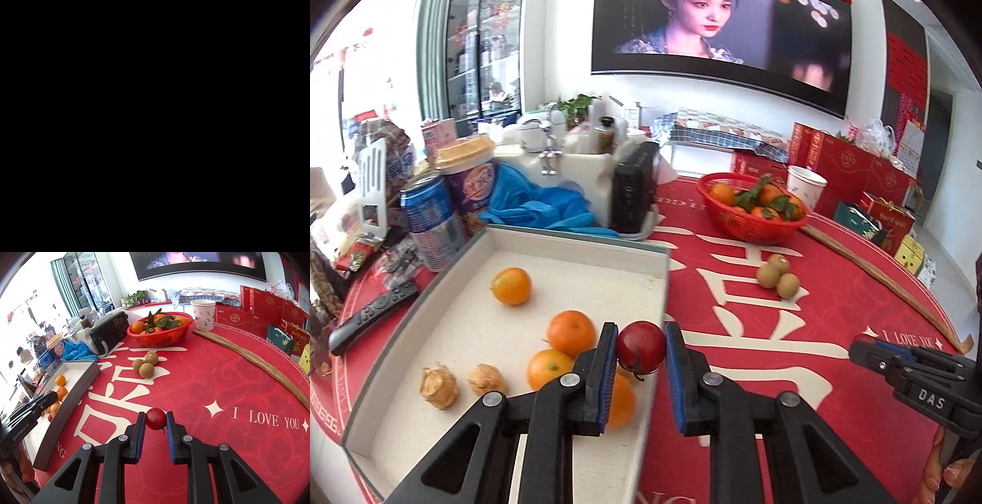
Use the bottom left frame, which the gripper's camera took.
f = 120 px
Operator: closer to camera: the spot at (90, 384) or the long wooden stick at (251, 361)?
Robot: the long wooden stick at (251, 361)
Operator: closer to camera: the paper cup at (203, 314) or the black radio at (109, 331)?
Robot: the paper cup
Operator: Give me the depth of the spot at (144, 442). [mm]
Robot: around 137 mm
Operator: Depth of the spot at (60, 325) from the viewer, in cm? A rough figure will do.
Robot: around 185 cm
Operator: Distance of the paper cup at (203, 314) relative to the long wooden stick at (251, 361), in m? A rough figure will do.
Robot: around 0.17 m
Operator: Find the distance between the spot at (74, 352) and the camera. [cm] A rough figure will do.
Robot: around 31 cm
